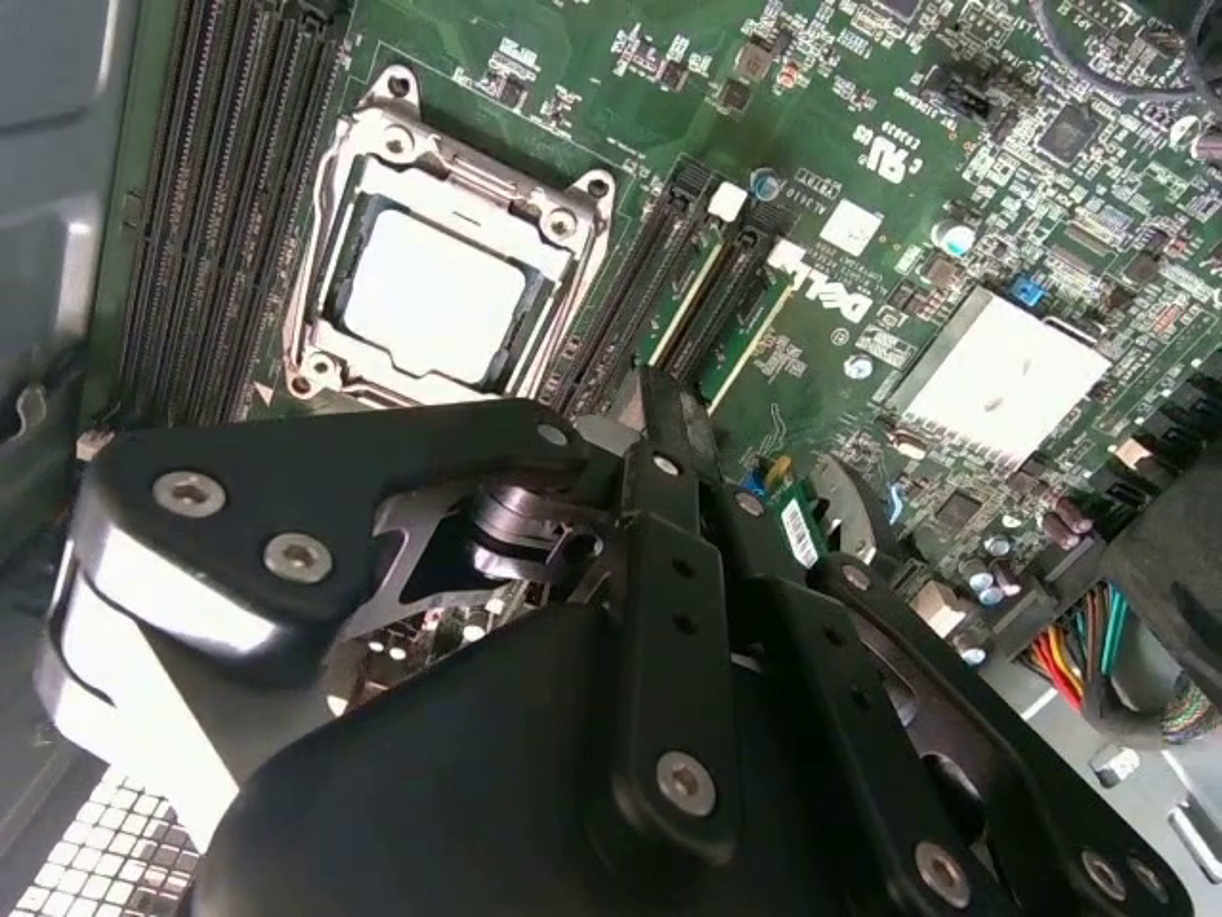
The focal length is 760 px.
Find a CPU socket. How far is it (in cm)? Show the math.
Pixel: (447, 272)
Endpoints: (314, 214), (568, 334)
Apparent size = sqrt((568 - 314)^2 + (334 - 214)^2) = 281 px
Actual size ≈ 7.6 cm
Depth = focal length * actual size / apparent size = 760 * 7.6 / 281 = 20.6 cm
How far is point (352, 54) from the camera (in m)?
0.186
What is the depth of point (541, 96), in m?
0.191
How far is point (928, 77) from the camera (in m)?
0.187
